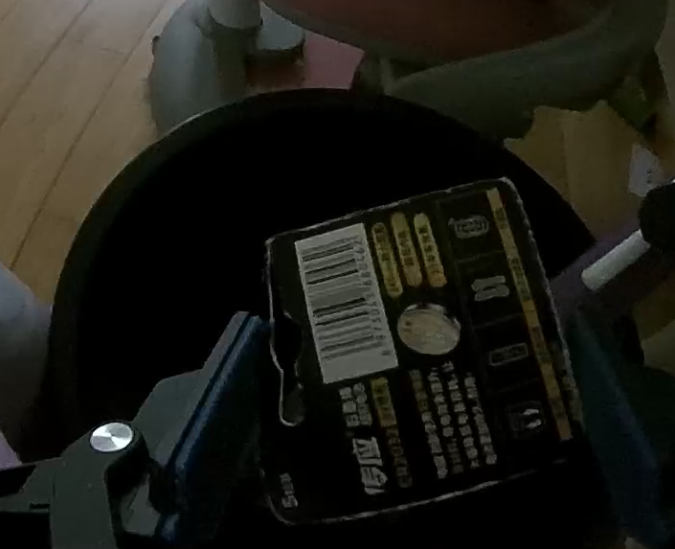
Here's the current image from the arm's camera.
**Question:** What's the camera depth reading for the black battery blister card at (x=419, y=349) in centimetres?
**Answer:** roughly 11.4 cm

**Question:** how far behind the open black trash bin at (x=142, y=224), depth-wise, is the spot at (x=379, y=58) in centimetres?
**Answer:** roughly 23.7 cm

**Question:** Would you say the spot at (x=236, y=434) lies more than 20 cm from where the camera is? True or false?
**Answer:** false

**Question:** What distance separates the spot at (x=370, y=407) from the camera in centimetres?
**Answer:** roughly 11.3 cm

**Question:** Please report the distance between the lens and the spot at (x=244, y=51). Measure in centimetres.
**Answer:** roughly 72.6 cm

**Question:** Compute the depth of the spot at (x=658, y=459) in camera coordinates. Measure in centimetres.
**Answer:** roughly 7.2 cm

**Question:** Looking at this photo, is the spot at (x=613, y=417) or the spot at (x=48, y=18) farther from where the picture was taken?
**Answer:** the spot at (x=48, y=18)

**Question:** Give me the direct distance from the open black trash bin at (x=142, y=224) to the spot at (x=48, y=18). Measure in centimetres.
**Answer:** roughly 81.5 cm

